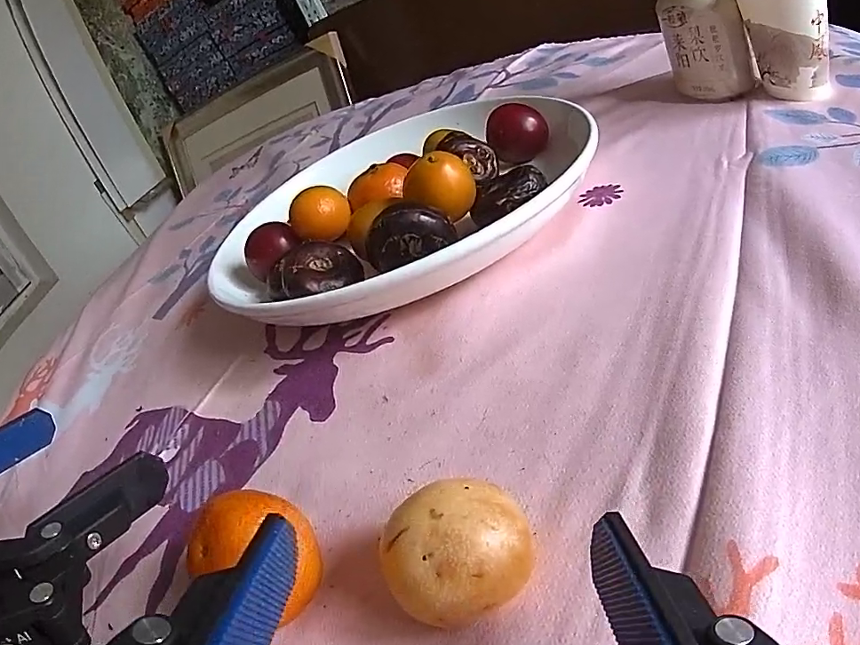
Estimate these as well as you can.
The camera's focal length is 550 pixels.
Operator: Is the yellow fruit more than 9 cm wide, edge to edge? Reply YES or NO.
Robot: NO
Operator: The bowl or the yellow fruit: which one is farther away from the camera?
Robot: the bowl
